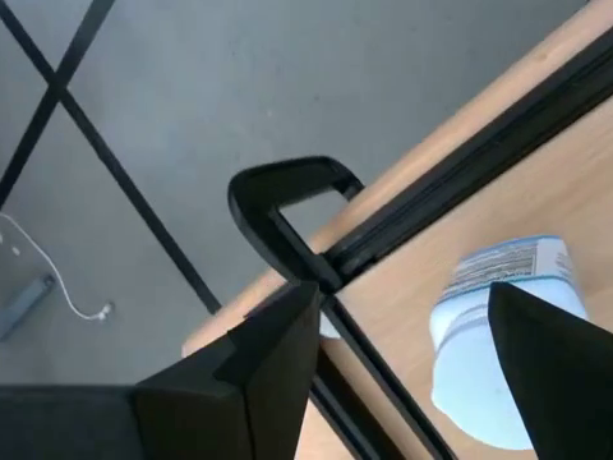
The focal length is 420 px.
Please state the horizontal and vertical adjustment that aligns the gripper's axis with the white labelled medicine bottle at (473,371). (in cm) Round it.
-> 2 centimetres right, 2 centimetres down.
